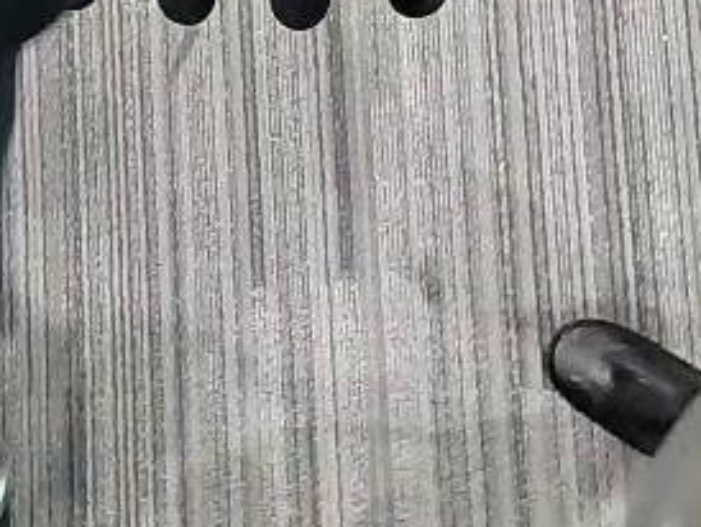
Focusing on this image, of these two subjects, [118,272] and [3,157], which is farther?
[118,272]

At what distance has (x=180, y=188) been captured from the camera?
0.609 m

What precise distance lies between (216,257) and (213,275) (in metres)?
0.014

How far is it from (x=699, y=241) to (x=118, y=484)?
452 millimetres

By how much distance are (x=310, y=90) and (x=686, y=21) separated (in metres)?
0.266

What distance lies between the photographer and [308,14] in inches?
7.46

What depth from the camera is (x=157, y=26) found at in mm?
617

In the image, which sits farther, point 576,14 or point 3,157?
point 576,14

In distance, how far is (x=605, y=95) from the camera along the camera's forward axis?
0.602 m

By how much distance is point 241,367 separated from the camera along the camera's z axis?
60.0 cm

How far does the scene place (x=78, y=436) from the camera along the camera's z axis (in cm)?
60.3

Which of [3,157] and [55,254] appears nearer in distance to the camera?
[3,157]

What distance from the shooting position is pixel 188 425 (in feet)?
1.966

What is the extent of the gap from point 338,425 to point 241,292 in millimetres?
121

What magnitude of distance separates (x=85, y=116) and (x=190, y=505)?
311 mm

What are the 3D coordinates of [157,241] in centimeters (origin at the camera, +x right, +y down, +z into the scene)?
(-14.9, -1.7, 60.8)

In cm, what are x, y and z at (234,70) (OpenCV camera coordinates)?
(-9.0, -14.9, 61.3)

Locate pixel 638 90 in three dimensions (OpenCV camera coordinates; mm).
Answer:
(199, -122, 601)

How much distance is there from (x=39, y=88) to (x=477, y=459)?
1.437 feet

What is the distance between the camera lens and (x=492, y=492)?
593mm

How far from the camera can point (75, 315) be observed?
0.608 meters
